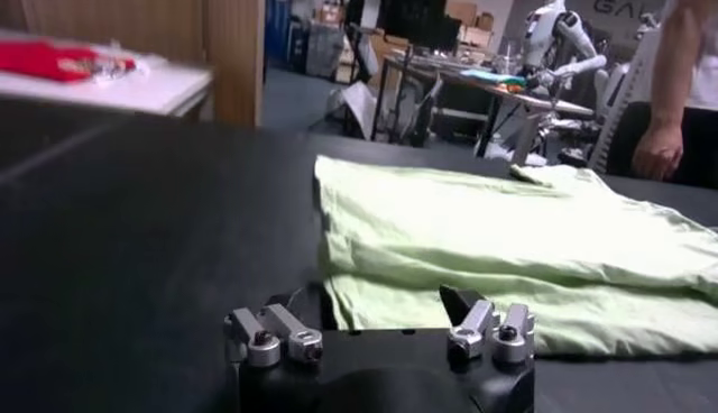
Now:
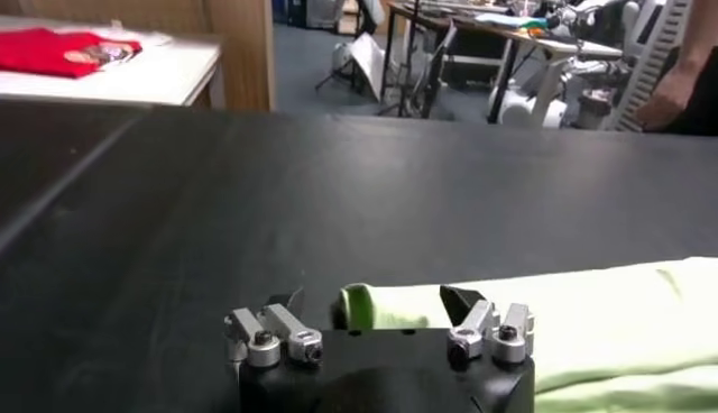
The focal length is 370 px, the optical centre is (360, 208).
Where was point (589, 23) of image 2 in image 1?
[566, 87]
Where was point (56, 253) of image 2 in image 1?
[8, 220]
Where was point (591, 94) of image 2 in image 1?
[570, 153]
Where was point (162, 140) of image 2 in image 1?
[137, 140]
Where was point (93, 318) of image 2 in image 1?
[31, 275]
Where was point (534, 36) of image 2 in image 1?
[513, 91]
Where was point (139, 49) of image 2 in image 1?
[132, 67]
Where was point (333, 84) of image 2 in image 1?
[326, 128]
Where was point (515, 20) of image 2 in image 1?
[496, 76]
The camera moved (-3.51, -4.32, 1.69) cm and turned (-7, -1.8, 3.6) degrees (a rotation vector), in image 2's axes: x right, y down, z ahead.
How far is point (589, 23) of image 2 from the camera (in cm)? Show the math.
In image 1: (566, 87)
Lens distortion: small
Without the rotation = (566, 87) rotated by (7, 1.8, -3.6) degrees = (583, 17)
Disparity in x = 583 - 589 = -6 px, too small to triangulate
Estimated depth: about 245.8 cm
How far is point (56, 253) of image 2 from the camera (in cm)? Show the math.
In image 1: (8, 220)
Lens distortion: small
Without the rotation = (8, 220) rotated by (7, 1.8, -3.6) degrees = (30, 196)
Disparity in y = 196 - 253 = -57 px
Pixels from centre = 196 - 208 = -12 px
Depth = (focal length * move down - pixels from centre * move ahead) / disparity = (370 * (-4.32) - (-12) * 1.69) / (-57) = (-1598.4 - (-20.28)) / (-57) = -1578.12 / (-57) = 27.7 cm
